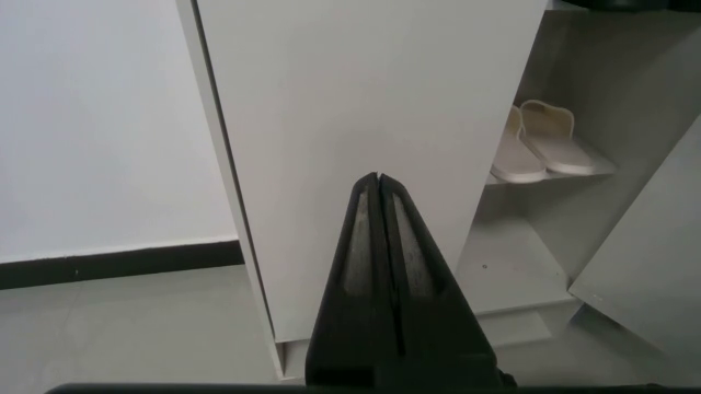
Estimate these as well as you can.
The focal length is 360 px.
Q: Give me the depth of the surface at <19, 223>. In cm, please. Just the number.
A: 63.0
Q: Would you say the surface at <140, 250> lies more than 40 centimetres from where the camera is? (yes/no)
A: yes
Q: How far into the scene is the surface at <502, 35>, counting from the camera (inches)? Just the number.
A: 11.4
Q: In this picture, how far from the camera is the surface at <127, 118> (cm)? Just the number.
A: 54.3
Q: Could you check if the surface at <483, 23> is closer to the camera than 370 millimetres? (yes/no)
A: yes
